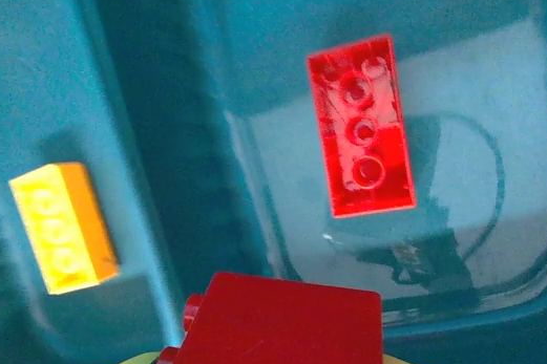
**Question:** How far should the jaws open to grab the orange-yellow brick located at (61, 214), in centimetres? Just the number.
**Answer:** 3.8

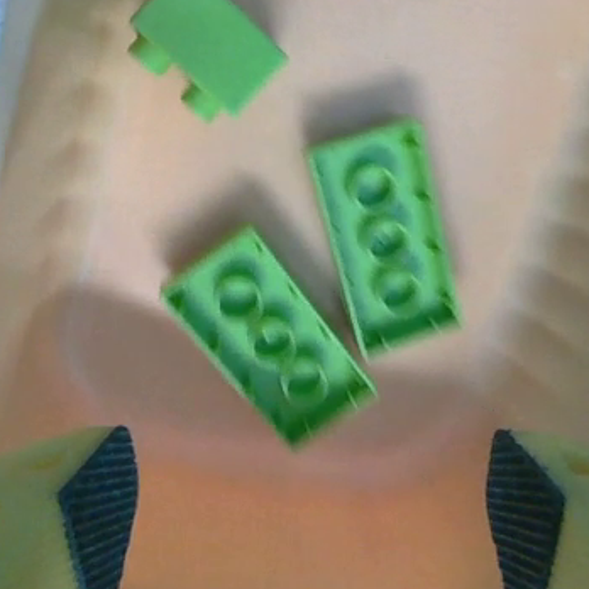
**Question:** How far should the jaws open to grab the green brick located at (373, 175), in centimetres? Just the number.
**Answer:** 3.1

